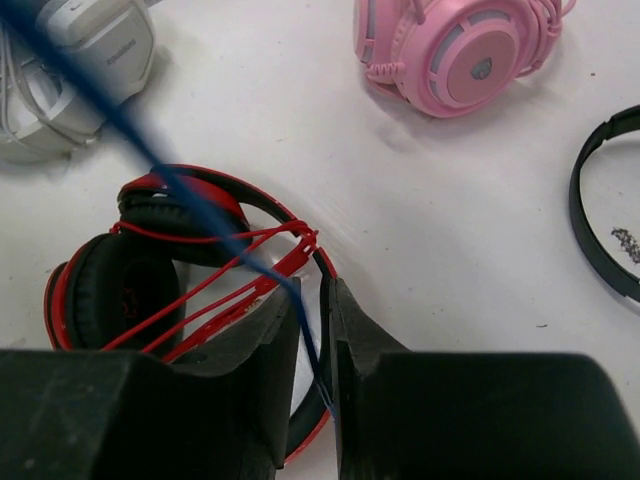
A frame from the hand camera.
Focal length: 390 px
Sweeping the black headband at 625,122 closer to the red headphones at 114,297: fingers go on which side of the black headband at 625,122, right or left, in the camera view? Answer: right
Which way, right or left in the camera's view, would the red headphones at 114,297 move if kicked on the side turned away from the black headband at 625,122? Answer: right
